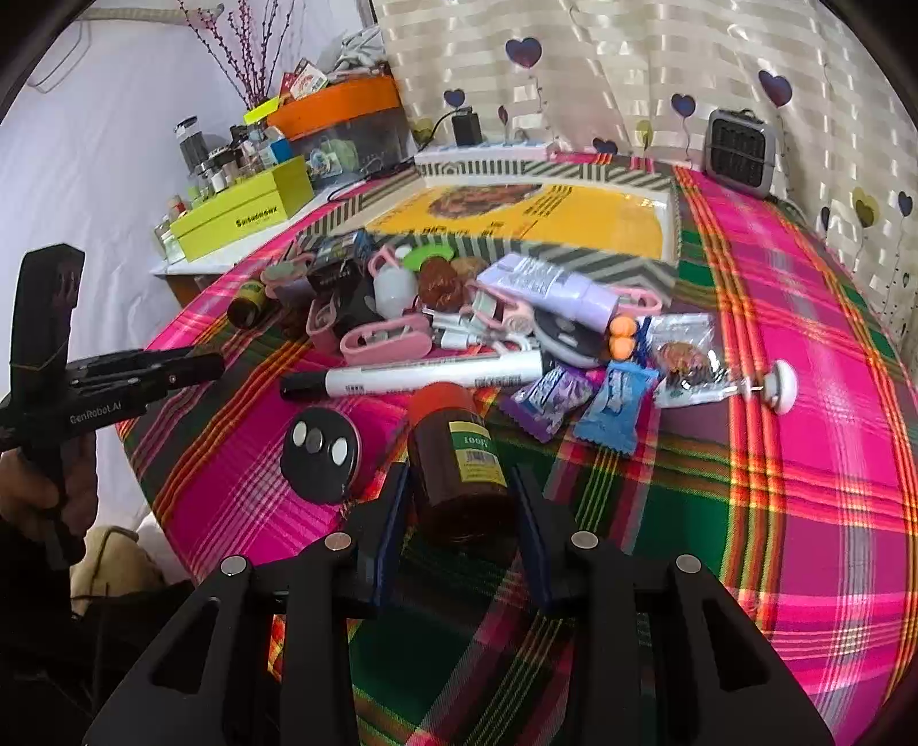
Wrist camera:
Query: If you rotated this photo by 180 degrees, would the lilac tube at pixel (546, 286) be the higher of the two, compared with the brown jar at pixel (463, 503)?
[A] no [B] yes
Result: A
Query: If each object's y is its pixel distance from the top edge of the image, which is farther from zero, the brown jar at pixel (463, 503) or the lilac tube at pixel (546, 286)?
[A] the lilac tube [B] the brown jar
Result: B
